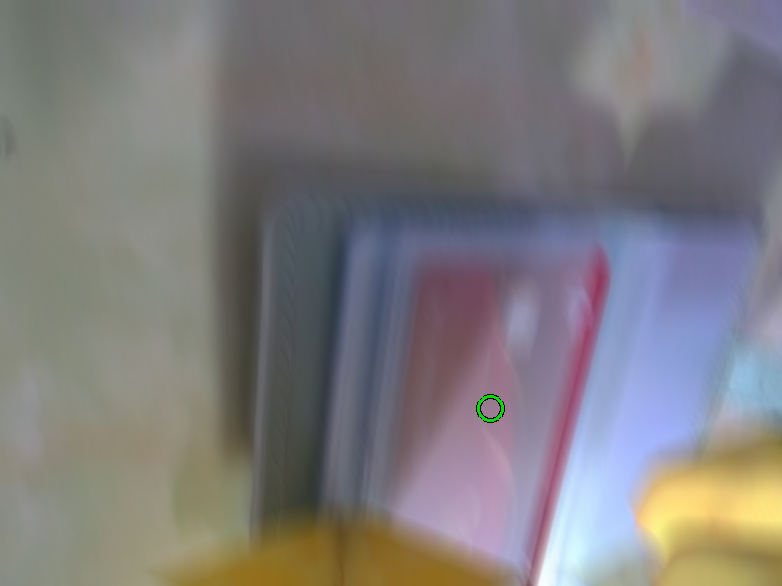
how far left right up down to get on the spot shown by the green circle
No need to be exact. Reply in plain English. 1 in to the right and 0 in up.
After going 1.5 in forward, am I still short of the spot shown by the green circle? No.
